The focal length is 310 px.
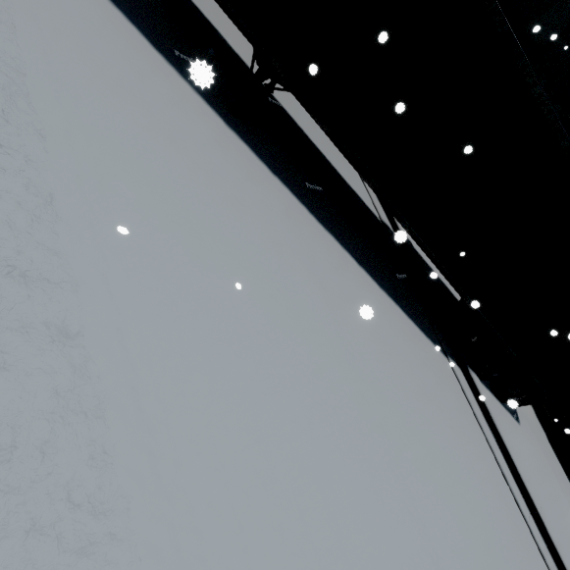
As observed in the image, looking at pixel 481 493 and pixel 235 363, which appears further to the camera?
pixel 481 493

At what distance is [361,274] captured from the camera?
7.42 meters

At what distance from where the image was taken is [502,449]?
836cm

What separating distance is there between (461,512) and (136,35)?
35.0 ft

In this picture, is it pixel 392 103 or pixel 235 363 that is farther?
pixel 392 103

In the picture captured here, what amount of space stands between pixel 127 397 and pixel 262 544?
2.16 metres

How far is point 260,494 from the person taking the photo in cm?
355

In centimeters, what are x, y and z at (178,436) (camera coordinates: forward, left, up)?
(323, 112, -157)

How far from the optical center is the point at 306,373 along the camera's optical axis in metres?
4.84

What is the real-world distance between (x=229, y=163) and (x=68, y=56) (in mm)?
2585

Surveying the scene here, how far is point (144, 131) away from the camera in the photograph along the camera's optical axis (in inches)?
184

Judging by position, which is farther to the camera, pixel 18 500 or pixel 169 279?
pixel 169 279

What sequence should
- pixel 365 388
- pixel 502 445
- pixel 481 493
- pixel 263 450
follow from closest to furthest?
1. pixel 263 450
2. pixel 365 388
3. pixel 481 493
4. pixel 502 445

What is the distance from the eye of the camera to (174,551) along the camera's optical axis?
2.80m

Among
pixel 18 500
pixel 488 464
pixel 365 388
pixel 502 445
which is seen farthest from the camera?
pixel 502 445

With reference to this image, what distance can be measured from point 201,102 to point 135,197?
9.86 ft

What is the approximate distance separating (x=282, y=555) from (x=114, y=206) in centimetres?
448

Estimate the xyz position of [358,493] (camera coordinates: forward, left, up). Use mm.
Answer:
(4534, -1069, -3046)

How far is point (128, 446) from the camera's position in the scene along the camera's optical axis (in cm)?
290

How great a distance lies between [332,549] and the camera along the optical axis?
3873mm

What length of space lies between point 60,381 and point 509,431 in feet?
35.8

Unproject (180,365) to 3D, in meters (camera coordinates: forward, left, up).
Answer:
(3.55, 1.20, -0.92)

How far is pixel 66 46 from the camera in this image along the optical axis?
14.3 ft
